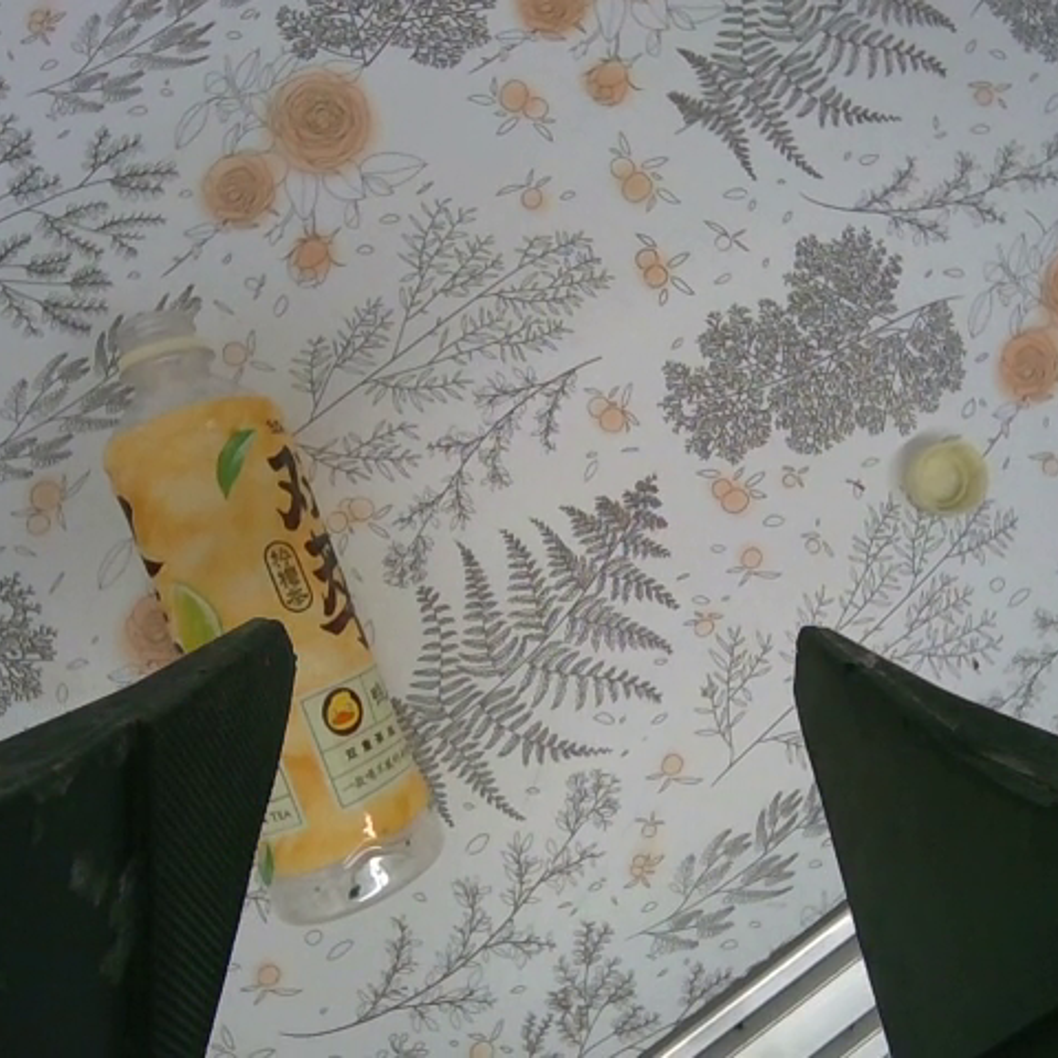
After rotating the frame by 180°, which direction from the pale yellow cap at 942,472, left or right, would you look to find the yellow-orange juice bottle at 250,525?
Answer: right
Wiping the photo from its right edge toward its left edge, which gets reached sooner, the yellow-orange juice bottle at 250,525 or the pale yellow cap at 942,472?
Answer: the pale yellow cap
